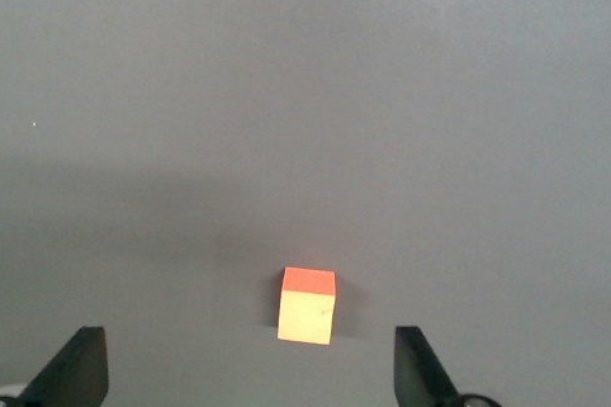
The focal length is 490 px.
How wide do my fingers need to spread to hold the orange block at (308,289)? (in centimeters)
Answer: 6.0 cm.
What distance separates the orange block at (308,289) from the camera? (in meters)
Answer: 0.560 m.
